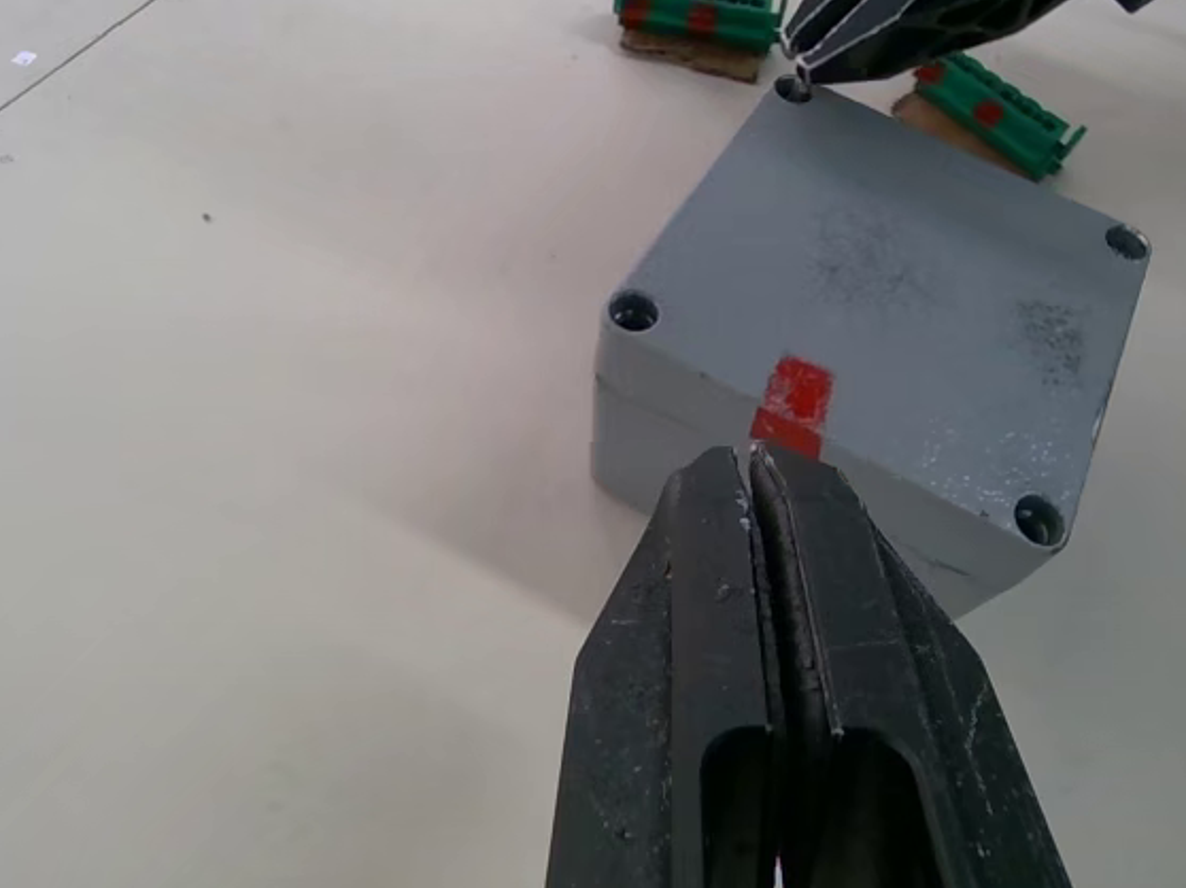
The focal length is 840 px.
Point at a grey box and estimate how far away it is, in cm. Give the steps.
Position in the image: (963, 300)
Opposite edges: (639, 268), (1100, 424)
Size in the image = √((1100 − 639)² + (424 − 268)²) = 487 px
True size ≈ 7.7 cm
Distance from the camera = focal length × true size / size in the image = 840 × 7.7 / 487 = 13.3 cm
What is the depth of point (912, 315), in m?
0.136
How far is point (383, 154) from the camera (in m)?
0.206
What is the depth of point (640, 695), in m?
0.062
